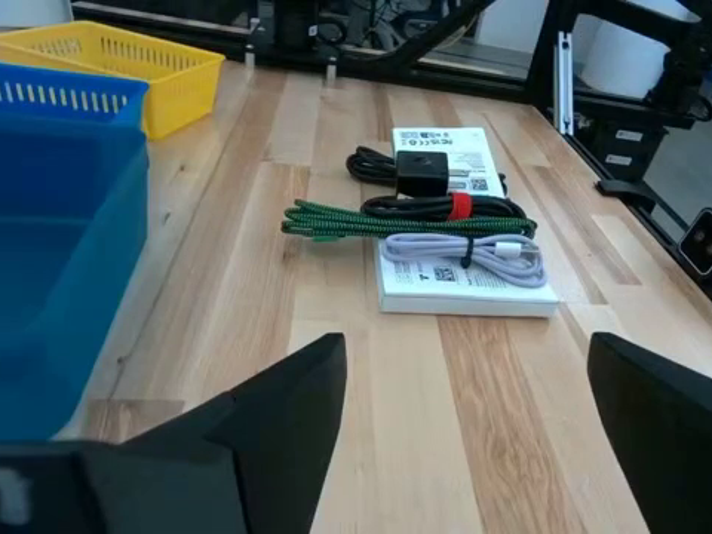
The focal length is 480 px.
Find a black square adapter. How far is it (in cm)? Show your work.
Position in the image: (420, 165)
Edge pixels: (396, 174), (448, 174)
Size in pixels = 448 − 396 = 52 px
Actual size ≈ 4.1 cm
Depth = focal length × actual size / size in pixels = 480 × 4.1 / 52 = 37.8 cm
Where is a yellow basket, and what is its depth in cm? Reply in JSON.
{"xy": [80, 46], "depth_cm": 48.5}
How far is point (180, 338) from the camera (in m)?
0.268
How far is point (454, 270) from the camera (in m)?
0.343
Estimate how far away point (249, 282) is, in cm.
31.7
